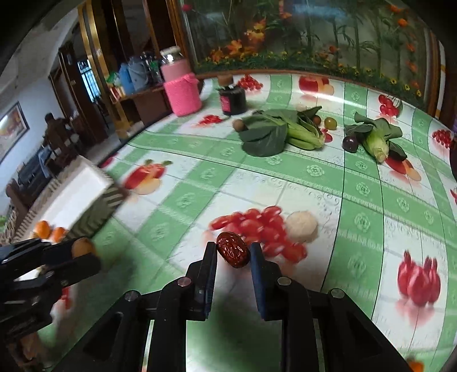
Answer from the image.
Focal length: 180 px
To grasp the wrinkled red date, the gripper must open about 1.8 cm.
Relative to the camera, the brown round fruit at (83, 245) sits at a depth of 10.5 cm.
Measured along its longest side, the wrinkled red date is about 2.9 cm.
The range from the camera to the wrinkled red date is 12.0 cm.
